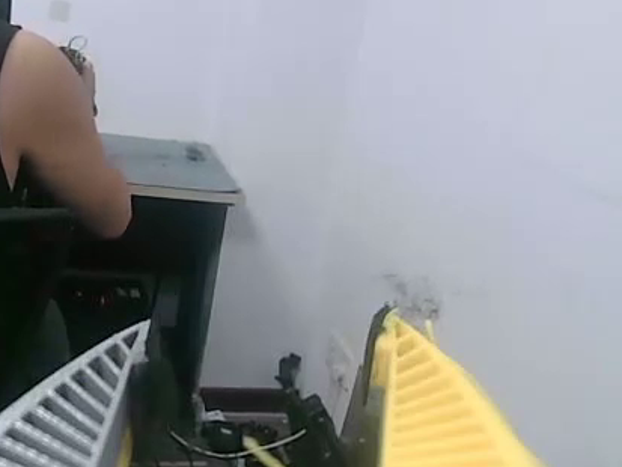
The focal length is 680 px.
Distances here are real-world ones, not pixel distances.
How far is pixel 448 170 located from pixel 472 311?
267mm

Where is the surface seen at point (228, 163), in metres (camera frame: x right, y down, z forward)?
(-0.224, -0.191, 1.842)

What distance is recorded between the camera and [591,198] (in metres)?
0.981

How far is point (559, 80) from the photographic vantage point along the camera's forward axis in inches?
41.36

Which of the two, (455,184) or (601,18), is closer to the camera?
(601,18)

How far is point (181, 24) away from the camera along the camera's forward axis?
68.25 inches

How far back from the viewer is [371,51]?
1.661m

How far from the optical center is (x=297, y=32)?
1746 millimetres

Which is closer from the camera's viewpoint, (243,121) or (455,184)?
(455,184)

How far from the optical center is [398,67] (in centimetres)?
152.3

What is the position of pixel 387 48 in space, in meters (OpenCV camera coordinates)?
(0.174, -0.421, 1.579)

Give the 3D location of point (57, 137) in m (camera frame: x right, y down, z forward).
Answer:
(-0.281, -0.106, 0.734)

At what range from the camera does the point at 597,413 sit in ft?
3.146

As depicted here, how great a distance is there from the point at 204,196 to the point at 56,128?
0.840 metres

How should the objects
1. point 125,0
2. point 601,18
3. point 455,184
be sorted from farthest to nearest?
point 125,0 > point 455,184 > point 601,18

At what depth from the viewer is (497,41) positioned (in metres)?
1.194

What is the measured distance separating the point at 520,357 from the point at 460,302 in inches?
6.93

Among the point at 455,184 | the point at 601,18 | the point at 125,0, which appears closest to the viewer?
the point at 601,18

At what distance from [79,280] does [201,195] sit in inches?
17.08

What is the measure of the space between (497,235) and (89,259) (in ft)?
3.439

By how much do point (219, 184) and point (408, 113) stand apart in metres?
0.471

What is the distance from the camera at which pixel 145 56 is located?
1.752 m

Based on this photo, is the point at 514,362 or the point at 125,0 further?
the point at 125,0
